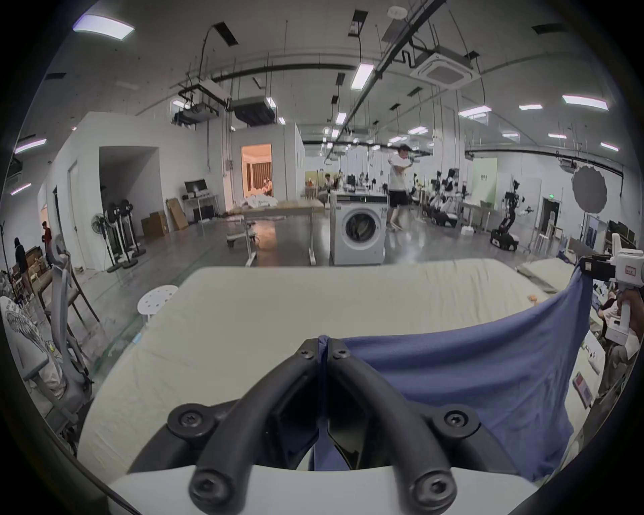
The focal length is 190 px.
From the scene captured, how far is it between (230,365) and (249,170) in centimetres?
744.0

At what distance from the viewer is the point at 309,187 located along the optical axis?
6.456m

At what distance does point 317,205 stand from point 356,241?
0.628 m

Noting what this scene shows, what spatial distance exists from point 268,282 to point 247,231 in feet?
4.970

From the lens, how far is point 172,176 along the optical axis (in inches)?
150.65

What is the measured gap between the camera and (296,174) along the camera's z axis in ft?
20.379

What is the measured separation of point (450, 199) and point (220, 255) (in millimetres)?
5389

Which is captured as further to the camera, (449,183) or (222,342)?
(449,183)

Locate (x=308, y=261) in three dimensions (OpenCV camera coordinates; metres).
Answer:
(-0.181, 0.048, 2.394)

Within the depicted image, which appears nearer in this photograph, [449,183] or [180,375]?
[180,375]

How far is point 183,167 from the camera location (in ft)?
13.904

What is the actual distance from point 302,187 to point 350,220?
5378mm

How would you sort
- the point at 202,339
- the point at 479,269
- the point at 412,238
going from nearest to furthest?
the point at 202,339
the point at 479,269
the point at 412,238

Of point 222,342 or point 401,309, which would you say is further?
point 401,309

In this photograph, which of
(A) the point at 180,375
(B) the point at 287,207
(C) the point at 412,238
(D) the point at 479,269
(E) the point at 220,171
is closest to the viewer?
(A) the point at 180,375

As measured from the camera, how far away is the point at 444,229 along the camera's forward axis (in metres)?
4.129

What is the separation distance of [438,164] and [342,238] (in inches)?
244.76

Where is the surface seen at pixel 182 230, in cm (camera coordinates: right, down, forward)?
(-365.7, -71.0, 407.7)

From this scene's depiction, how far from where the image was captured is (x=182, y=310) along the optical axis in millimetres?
584

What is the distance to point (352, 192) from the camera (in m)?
2.020

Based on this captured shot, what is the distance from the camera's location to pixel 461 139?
15.963 ft

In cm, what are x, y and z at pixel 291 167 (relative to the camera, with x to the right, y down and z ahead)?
(-105.6, -313.6, 608.3)

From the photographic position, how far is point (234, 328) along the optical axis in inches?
21.26
